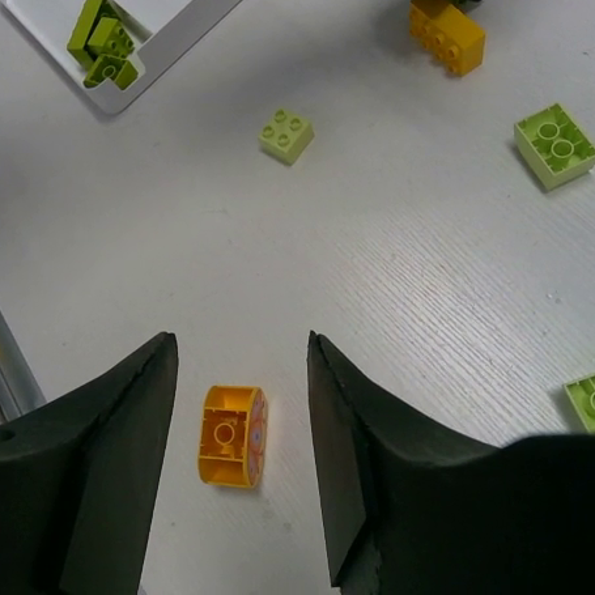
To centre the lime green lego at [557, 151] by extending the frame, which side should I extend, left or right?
right
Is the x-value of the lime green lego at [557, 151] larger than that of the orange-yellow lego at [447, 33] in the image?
yes
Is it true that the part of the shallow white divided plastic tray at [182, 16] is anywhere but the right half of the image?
yes
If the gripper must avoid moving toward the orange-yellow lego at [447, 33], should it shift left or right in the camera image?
left
